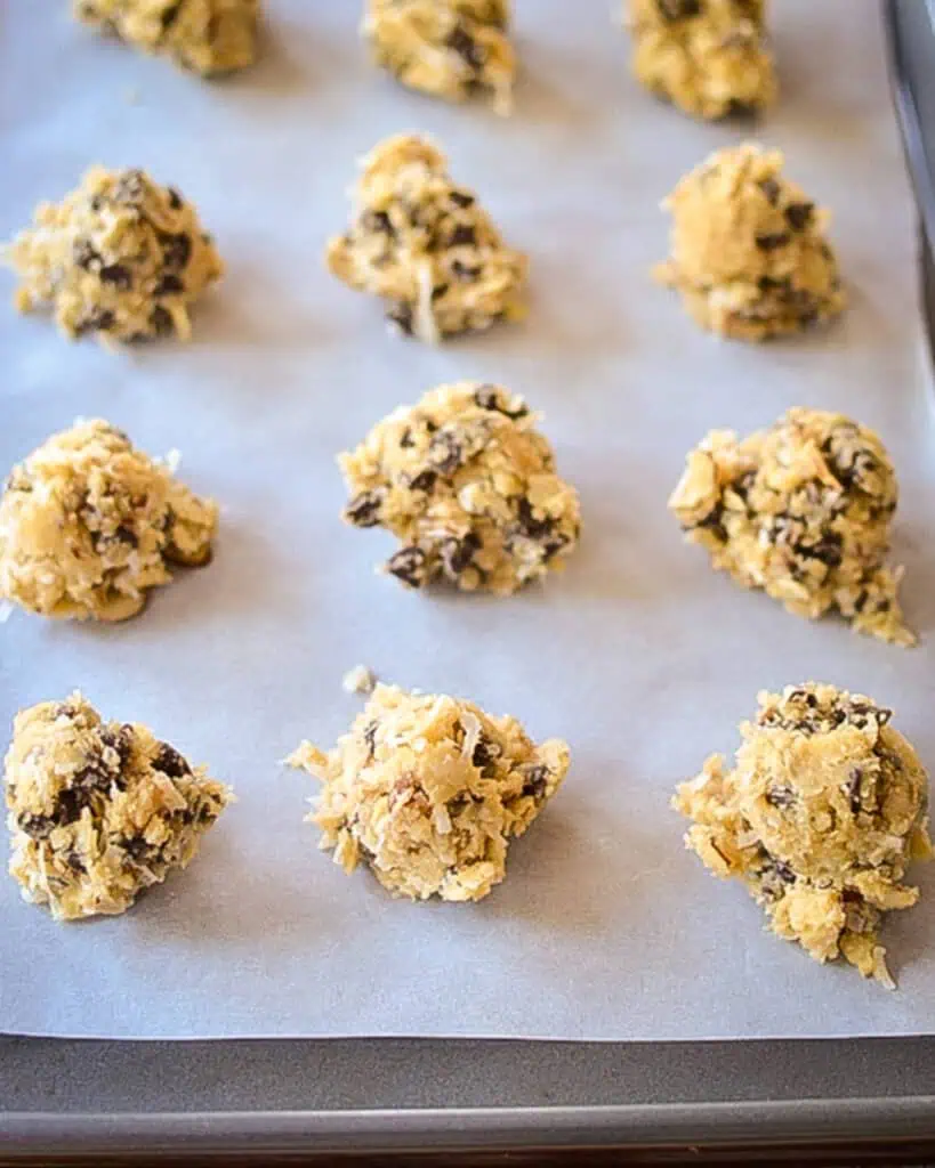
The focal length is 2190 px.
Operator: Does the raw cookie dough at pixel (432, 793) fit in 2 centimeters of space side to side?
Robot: no
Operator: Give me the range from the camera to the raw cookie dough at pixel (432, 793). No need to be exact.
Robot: 37 centimeters
